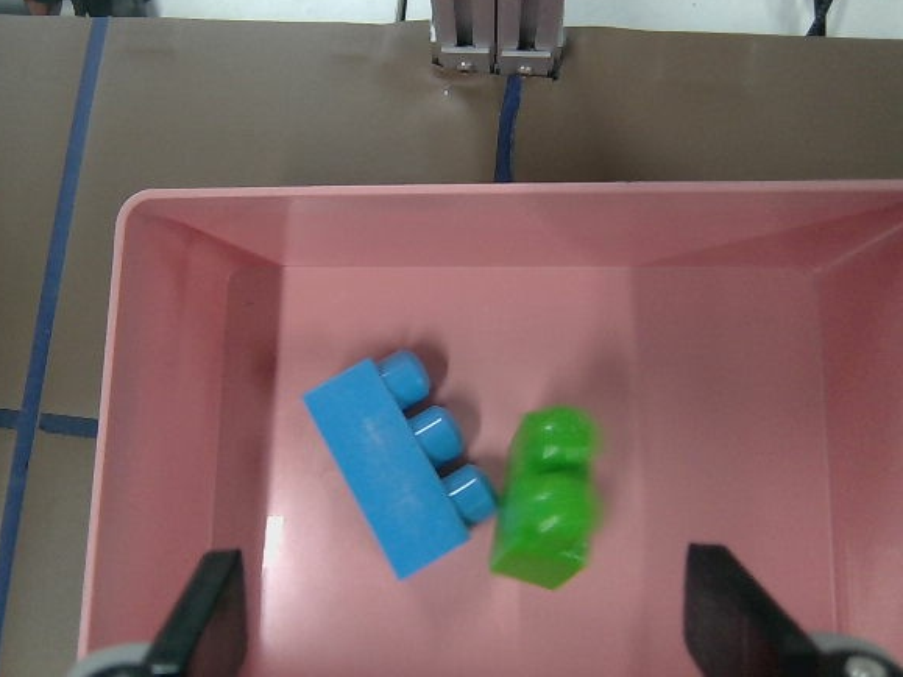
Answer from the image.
<question>Within 30 mm, is the end effector aimed at the green block at x=543, y=498? (yes/no)</question>
<answer>No</answer>
<question>Is the light-blue block at x=395, y=468 to the gripper's left or to its right?</question>
<answer>Left</answer>
<question>Align with the pink box at x=169, y=429: left or right?</question>
<answer>Left</answer>
